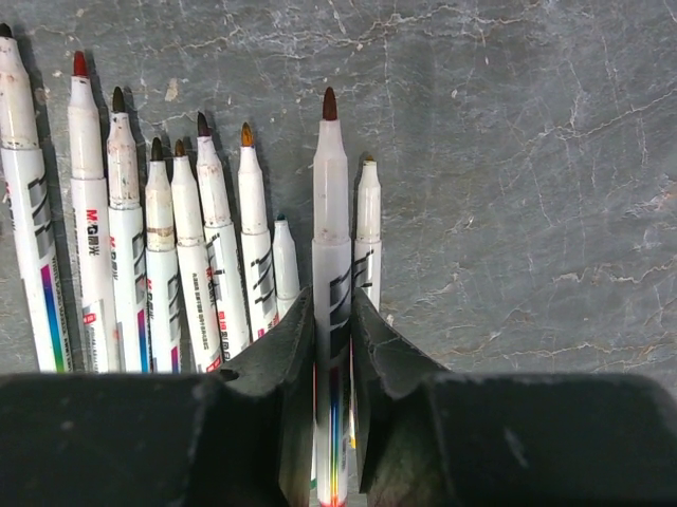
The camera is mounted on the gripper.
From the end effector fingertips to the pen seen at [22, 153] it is eleven centimetres.
